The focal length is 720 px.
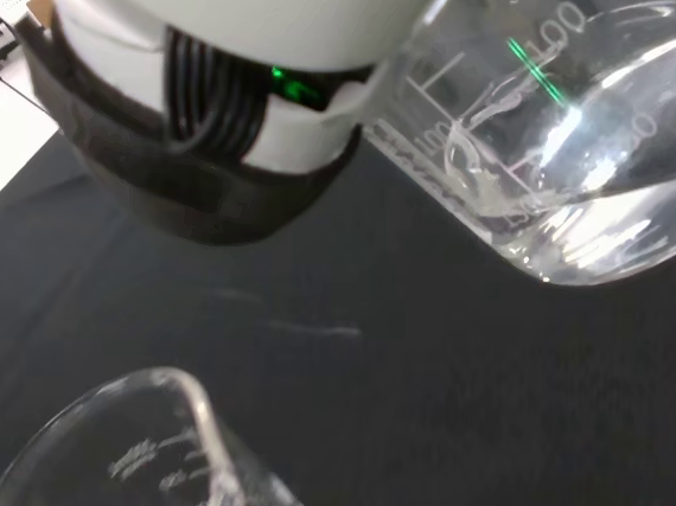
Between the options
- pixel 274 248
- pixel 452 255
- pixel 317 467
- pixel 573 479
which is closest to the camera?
pixel 573 479

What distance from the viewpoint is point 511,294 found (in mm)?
310

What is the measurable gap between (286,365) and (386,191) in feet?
0.418

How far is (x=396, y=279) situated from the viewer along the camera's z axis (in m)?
0.352

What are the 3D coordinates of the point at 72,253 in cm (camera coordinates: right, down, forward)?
(-20.1, 0.0, 55.1)

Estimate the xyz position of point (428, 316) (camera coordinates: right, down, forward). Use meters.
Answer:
(0.040, 0.029, 0.322)

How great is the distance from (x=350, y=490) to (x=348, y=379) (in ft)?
0.179

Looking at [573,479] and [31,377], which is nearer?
[573,479]

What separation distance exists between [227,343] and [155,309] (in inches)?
3.05

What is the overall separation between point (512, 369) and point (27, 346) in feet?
1.075

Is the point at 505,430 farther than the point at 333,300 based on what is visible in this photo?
No

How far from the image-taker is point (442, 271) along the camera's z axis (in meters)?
0.341

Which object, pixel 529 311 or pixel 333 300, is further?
pixel 333 300

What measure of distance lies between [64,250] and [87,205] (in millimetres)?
63

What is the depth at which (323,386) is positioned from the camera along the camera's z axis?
31.9cm

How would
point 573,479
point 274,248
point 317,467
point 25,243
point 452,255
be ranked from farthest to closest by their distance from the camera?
point 25,243
point 274,248
point 452,255
point 317,467
point 573,479

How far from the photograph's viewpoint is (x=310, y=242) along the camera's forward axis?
0.413 meters

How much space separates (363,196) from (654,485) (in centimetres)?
23.9

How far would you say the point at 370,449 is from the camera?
281 millimetres

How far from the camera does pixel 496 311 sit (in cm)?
30.7

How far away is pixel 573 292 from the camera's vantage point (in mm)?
295

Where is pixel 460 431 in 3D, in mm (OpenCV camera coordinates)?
(45, 66, 269)

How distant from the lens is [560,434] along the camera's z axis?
250 millimetres
